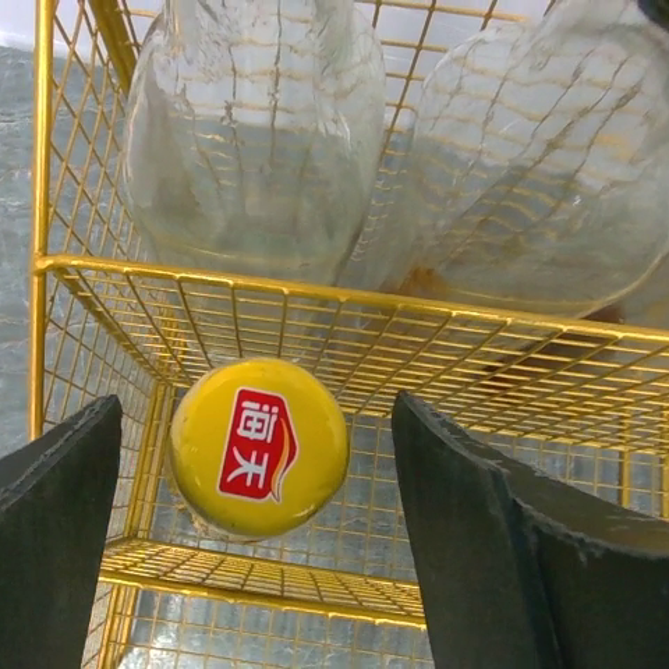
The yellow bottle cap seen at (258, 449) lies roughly 4.2 centimetres from the fingertips.
